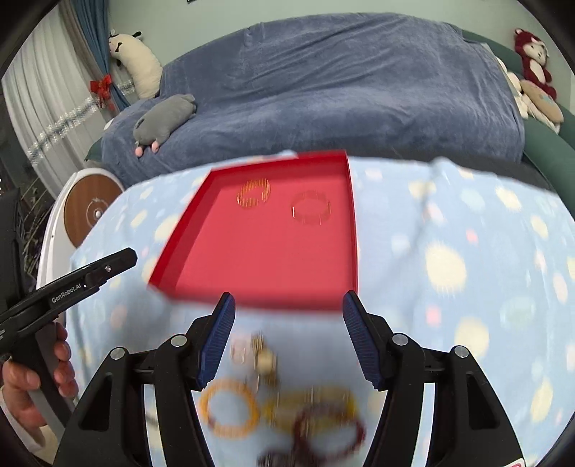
The camera is separated from the spot at pixel x=217, y=114 by 102.1 cm.
The camera is separated from the spot at pixel x=187, y=144 by 89.1 cm.
The camera is separated from the spot at pixel x=295, y=292 by 24.3 cm.
The camera is separated from the spot at pixel x=151, y=222 by 41.0 cm.
The camera is separated from the spot at pixel x=170, y=159 by 92.3 cm.
The camera is separated from the spot at pixel x=385, y=192 by 31.6 cm.
In camera coordinates, the spot at pixel x=263, y=429 has a depth of 15.1 cm.
